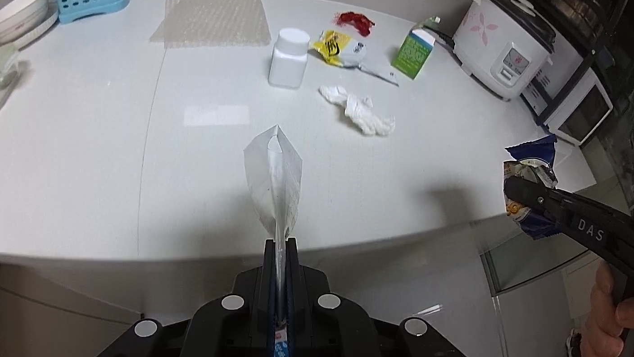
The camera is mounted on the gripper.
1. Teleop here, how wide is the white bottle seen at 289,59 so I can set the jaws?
Looks like 40 mm.
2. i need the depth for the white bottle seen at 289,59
Depth: 295 mm.
